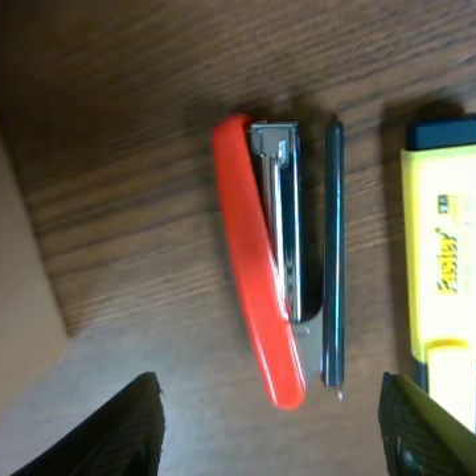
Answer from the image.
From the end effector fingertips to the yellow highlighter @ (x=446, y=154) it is 8.3 cm.
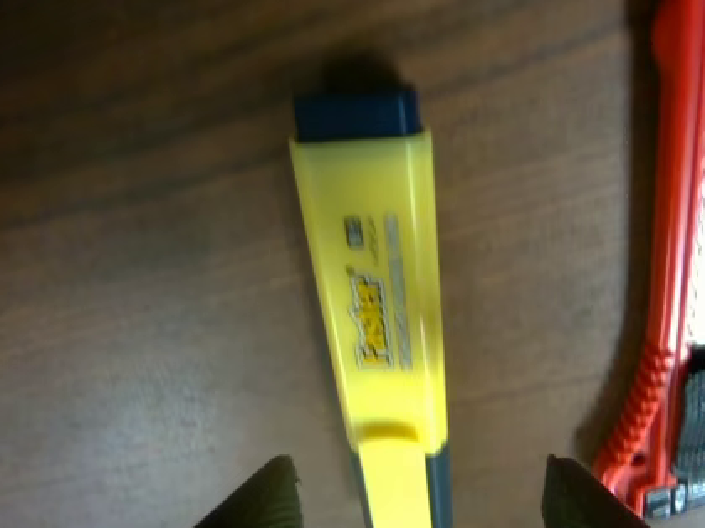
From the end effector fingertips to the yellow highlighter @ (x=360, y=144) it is 6.0 cm.
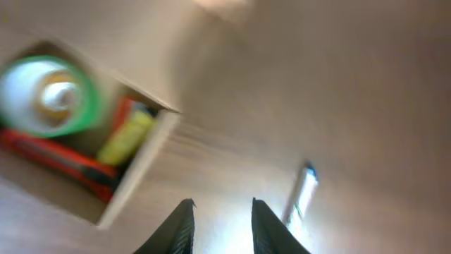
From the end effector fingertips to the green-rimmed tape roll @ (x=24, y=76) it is 31.6 cm.
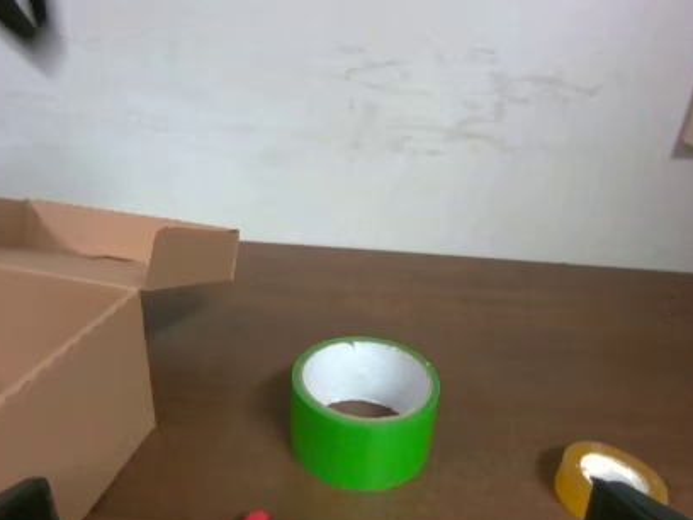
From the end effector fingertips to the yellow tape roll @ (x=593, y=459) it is 28.6 cm.
